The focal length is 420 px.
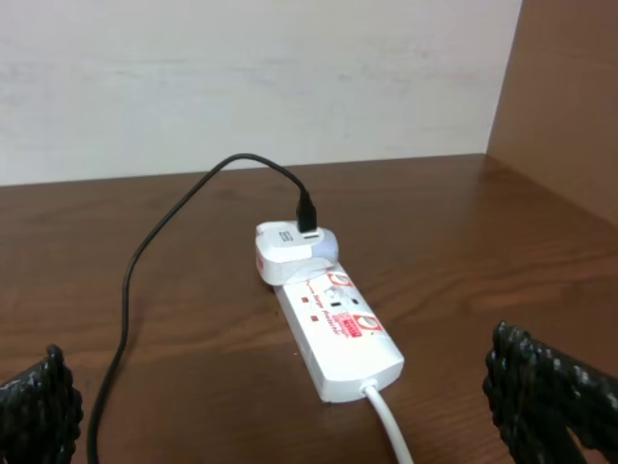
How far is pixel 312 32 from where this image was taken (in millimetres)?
559

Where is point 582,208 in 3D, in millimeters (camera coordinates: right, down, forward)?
(361, -32, 588)

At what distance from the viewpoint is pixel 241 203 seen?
1.732 feet

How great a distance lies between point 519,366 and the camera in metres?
0.086

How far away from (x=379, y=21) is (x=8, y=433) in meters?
0.624

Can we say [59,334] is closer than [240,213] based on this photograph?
Yes

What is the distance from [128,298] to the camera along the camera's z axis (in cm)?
35.5

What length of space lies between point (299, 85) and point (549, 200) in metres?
0.378

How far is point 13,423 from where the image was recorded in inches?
2.80

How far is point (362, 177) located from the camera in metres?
0.630

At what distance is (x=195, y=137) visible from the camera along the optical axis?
57.9cm

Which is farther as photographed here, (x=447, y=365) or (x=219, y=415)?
(x=447, y=365)

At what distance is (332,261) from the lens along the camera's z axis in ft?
1.185

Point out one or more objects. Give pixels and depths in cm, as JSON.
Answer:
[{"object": "pale wall", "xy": [182, 77], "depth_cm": 53.4}, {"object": "wooden side wall", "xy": [594, 116], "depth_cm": 56.2}, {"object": "white adapter", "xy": [291, 245], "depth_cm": 34.6}, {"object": "socket", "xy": [336, 328], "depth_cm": 31.2}]

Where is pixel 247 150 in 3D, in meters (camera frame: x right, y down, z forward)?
(-0.092, -0.121, 0.613)

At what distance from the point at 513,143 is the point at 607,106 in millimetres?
153

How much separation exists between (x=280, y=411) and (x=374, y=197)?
1.159ft

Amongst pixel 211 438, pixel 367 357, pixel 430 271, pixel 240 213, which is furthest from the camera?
pixel 240 213
